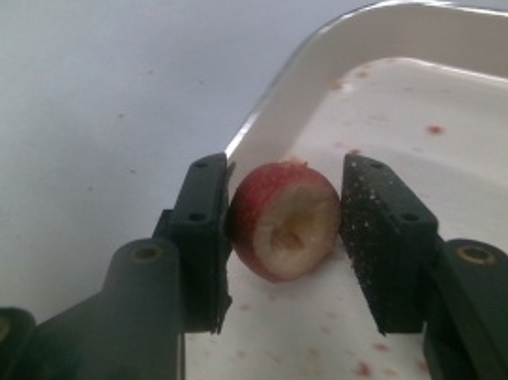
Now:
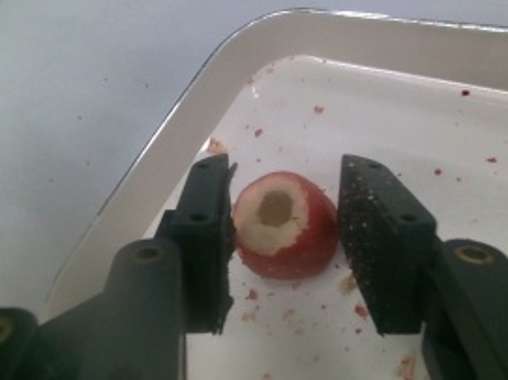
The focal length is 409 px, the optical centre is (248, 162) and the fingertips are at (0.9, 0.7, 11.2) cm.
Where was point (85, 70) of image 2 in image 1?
[125, 59]
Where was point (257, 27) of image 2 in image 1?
[352, 21]
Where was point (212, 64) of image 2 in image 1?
[297, 65]
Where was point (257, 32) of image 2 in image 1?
[350, 28]
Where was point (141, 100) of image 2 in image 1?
[196, 98]
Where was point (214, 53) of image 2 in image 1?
[300, 49]
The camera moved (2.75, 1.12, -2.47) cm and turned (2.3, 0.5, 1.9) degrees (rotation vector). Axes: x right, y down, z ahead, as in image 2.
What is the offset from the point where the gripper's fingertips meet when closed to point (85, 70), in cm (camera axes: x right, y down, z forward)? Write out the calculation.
Same point in image 1: (125, 59)
Lens distortion: small
Without the rotation = (125, 59) rotated by (-2.3, -0.5, -1.9) degrees = (119, 80)
Disparity in x = 119 - 85 = 34 px
Pixels from centre = 119 - 248 = -129 px
Depth = (focal length × move right - pixels from centre × move ahead) / disparity = (409 × 2.75 - (-129) × (-2.47)) / 34 = (1124.75 - 318.63) / 34 = 806.12 / 34 = 23.7 cm
Right of the camera = (x - centre x) × depth / focal length = (85 - 248) × 23.7 / 409 = -9.4 cm
Down from the camera = (y - centre y) × depth / focal length = (70 - 162) × 23.7 / 409 = -5.3 cm
Offset = (right, down, depth) - fingertips = (-9.4, -5.3, 23.7) - (0.9, 0.7, 11.2) = (-10.3, -6.0, 12.5) cm
Would closing now pinch that exact spot? no
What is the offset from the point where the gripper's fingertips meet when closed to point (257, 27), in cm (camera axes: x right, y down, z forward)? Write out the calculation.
Same point in image 1: (352, 21)
Lens distortion: small
Without the rotation = (352, 21) rotated by (-2.3, -0.5, -1.9) degrees = (342, 36)
Disparity in x = 342 - 257 = 85 px
Pixels from centre = 342 - 248 = 94 px
Depth = (focal length × move right - pixels from centre × move ahead) / disparity = (409 × 2.75 - 94 × (-2.47)) / 85 = (1124.75 - (-232.18)) / 85 = 1356.93 / 85 = 16.0 cm
Right of the camera = (x - centre x) × depth / focal length = (257 - 248) × 16.0 / 409 = 0.4 cm
Down from the camera = (y - centre y) × depth / focal length = (27 - 162) × 16.0 / 409 = -5.3 cm
Offset = (right, down, depth) - fingertips = (0.4, -5.3, 16.0) - (0.9, 0.7, 11.2) = (-0.5, -6.0, 4.8) cm
Would closing now pinch that exact spot? no
